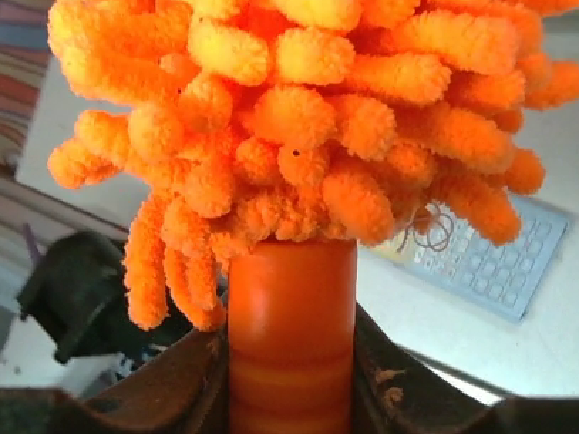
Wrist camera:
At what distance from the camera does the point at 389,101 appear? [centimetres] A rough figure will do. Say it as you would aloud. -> Nine centimetres.
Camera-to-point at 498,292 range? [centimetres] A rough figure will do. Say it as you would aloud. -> Thirty-nine centimetres.
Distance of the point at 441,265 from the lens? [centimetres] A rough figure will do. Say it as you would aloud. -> Forty-one centimetres.
